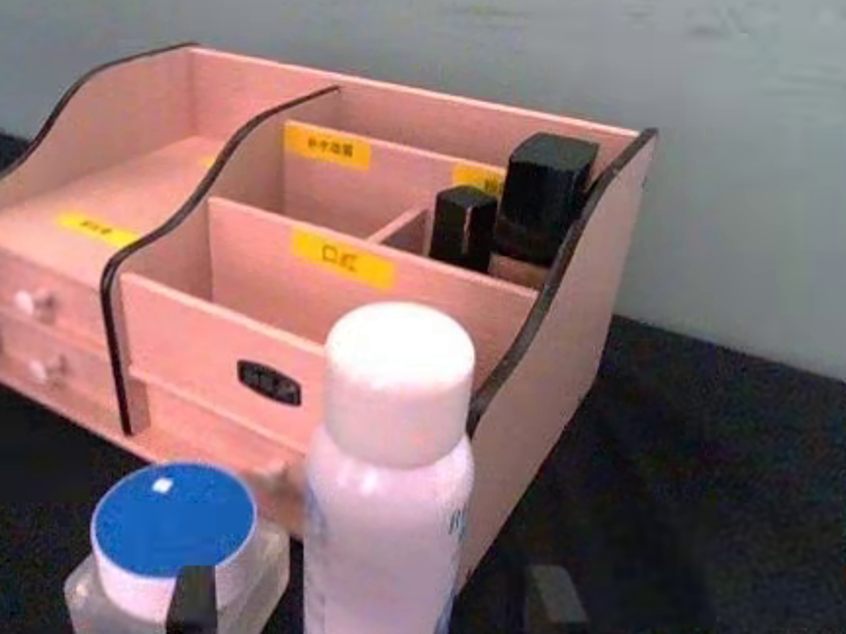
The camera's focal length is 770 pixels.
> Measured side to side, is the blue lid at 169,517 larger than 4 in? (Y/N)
N
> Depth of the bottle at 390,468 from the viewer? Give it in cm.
18.0 cm
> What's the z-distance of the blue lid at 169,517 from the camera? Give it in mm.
253 mm
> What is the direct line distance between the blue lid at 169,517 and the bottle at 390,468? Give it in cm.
10.3 cm
